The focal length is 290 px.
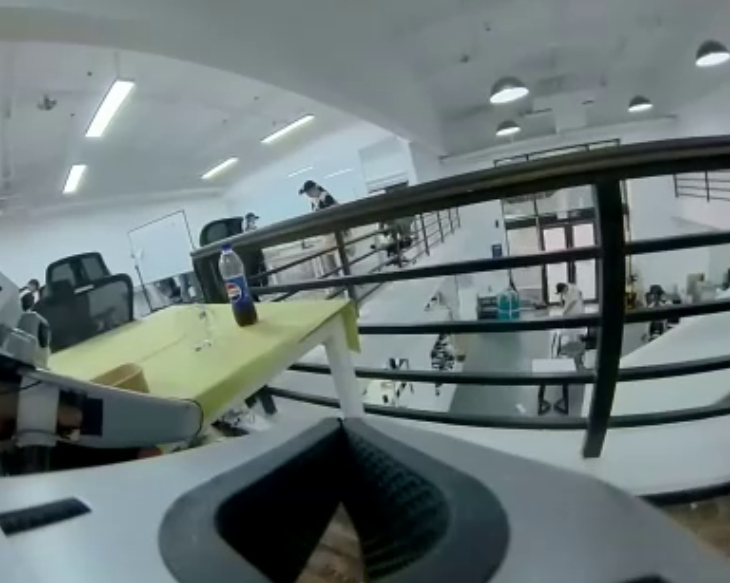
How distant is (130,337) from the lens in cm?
88.0

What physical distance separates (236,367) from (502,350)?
528.8cm

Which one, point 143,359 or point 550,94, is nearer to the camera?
point 143,359

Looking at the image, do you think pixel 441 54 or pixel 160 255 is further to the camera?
pixel 160 255

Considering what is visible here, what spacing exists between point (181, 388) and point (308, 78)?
2591 millimetres

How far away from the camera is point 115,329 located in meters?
1.10

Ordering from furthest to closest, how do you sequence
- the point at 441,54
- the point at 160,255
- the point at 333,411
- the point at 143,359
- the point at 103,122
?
1. the point at 160,255
2. the point at 441,54
3. the point at 103,122
4. the point at 333,411
5. the point at 143,359

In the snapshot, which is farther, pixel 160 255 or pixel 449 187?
pixel 160 255

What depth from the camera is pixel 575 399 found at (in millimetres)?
3443

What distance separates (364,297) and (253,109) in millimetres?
3903

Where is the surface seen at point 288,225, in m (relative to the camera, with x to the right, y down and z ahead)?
(-0.263, -0.229, 0.943)

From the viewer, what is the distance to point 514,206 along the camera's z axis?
6.40 meters

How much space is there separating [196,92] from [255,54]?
267.4cm

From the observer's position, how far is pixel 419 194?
2.365 ft

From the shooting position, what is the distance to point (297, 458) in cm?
8.2

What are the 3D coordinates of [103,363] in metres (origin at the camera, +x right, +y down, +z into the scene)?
(-0.755, 0.220, 0.633)

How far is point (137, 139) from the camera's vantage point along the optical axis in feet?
11.89

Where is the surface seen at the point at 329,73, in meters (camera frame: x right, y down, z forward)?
(-0.293, -2.028, 2.243)

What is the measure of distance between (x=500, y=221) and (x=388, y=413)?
6.70m

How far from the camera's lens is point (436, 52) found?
124.88 inches

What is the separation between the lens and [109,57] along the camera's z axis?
1945mm

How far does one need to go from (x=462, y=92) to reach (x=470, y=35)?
1.31 meters

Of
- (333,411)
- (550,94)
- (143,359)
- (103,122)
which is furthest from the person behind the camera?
(550,94)
